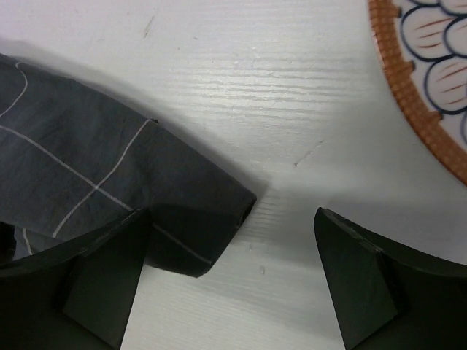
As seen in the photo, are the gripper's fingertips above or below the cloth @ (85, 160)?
below
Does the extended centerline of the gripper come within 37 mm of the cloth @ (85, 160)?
no
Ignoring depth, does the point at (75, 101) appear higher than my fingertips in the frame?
yes
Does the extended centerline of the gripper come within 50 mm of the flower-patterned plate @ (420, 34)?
no
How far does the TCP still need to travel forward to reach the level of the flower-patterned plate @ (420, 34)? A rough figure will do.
approx. 3 cm
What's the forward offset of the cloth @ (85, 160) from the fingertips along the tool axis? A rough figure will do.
approx. 3 cm
